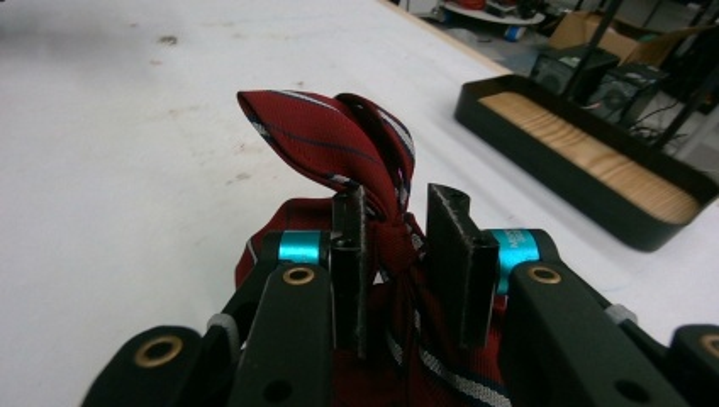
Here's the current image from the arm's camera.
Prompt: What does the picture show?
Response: The picture shows a black two-fingered gripper at a knotted red striped tie, with a white surface and a dark tray beyond it.

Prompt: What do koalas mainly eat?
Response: Koalas mainly eat eucalyptus leaves.

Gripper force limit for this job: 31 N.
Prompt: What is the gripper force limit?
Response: 31 N

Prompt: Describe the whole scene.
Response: A black gripper is positioned around a knotted dark red striped tie above a white surface. To the right is a dark, rounded tray with a wooden-looking base. Boxes and other clutter are visible in the background.

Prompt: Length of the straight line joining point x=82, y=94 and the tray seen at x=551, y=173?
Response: It comes to 37.8 centimeters.

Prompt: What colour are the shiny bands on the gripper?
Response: The shiny bands are bright turquoise blue.

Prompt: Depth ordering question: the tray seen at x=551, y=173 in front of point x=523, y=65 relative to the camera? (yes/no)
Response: yes

